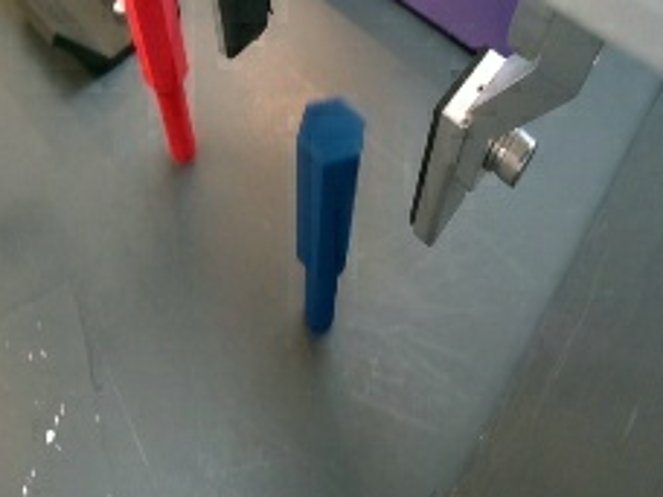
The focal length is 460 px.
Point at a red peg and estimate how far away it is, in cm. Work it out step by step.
Pixel: (155, 36)
Edge pixels: (137, 48), (180, 39)
Size in the image = sqrt((180 - 137)^2 + (48 - 39)^2) = 44 px
True size: about 2.0 cm
Distance from the camera = focal length * true size / size in the image = 460 * 2.0 / 44 = 20.9 cm
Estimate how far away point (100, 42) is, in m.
0.30
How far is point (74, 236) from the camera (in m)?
0.24
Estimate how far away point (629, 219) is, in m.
0.23
